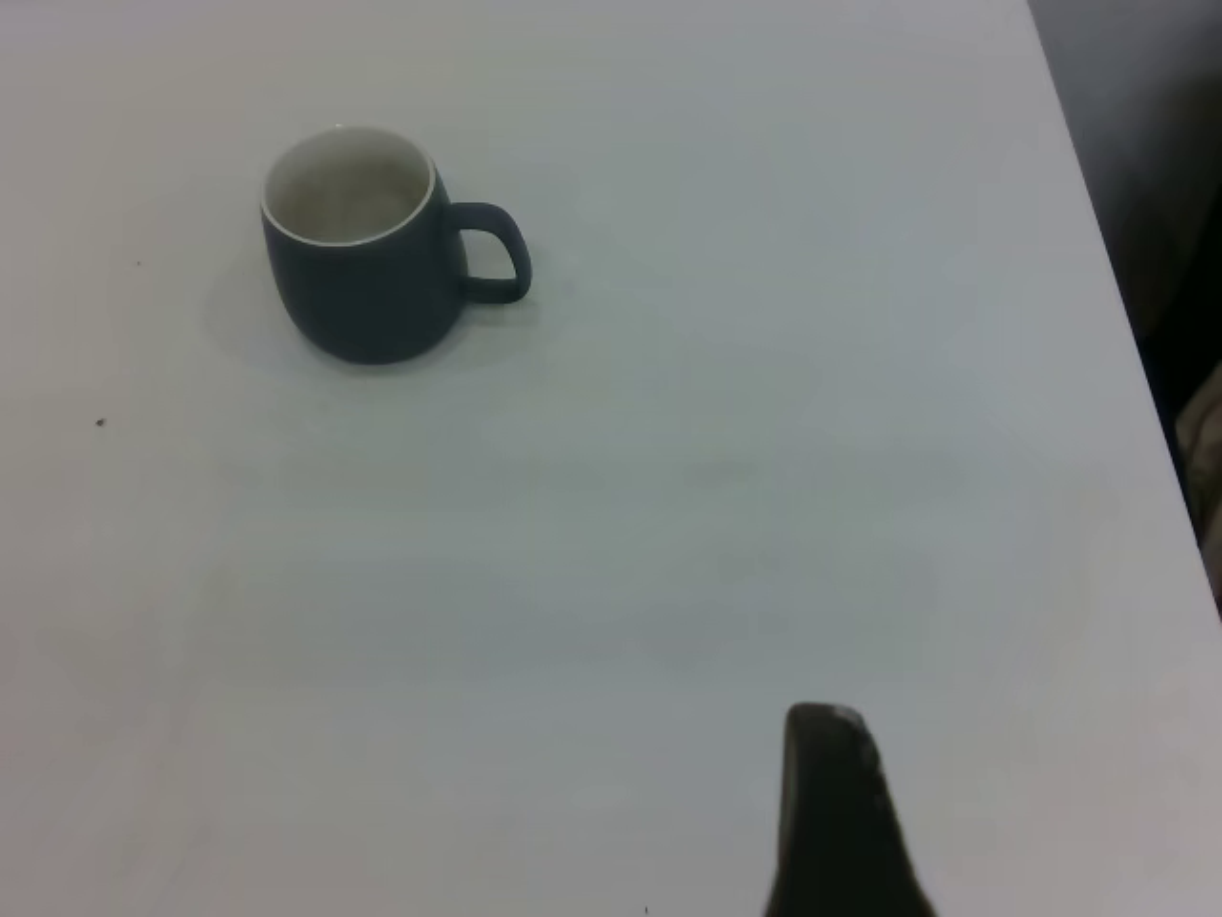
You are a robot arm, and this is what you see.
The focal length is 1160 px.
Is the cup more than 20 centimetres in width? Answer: No
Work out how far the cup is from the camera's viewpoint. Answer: 56.0 centimetres
